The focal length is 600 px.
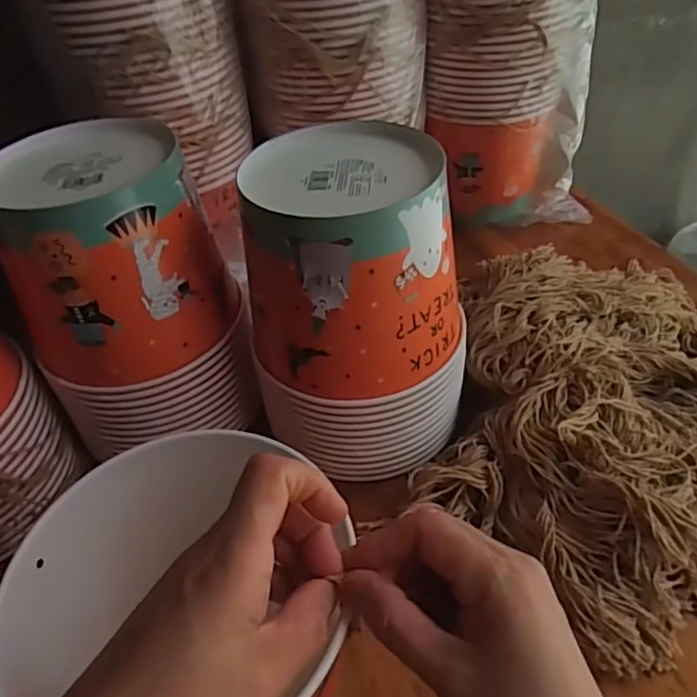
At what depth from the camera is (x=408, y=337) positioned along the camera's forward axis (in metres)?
0.384

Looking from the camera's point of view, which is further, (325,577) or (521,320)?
(521,320)

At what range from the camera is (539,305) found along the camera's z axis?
1.585ft

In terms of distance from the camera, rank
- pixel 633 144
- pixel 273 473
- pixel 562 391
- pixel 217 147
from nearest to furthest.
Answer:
1. pixel 273 473
2. pixel 562 391
3. pixel 217 147
4. pixel 633 144

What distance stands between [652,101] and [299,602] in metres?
1.099

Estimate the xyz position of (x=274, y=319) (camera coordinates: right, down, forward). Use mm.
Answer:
(-49, -19, 392)

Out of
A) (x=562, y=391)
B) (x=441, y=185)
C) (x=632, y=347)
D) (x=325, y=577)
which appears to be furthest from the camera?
(x=632, y=347)

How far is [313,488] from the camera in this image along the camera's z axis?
24.3 cm

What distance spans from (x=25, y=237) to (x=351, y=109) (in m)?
0.313

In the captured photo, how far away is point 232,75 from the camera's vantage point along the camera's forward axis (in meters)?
0.517

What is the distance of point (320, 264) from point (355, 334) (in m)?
0.052

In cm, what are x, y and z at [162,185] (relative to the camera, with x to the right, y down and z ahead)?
(-11.7, -10.3, 37.7)

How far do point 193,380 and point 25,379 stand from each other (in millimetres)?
117

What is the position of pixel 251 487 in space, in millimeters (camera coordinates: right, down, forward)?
(-37, 53, 229)

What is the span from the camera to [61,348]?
405 millimetres

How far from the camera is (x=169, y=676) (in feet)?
0.629

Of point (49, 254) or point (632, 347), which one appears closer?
point (49, 254)

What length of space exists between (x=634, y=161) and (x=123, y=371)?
1.035 meters

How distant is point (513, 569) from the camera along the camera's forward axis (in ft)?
0.771

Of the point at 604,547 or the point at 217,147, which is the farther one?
the point at 217,147

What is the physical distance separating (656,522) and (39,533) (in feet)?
1.114

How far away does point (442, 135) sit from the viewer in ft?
2.088

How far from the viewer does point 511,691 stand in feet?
0.726
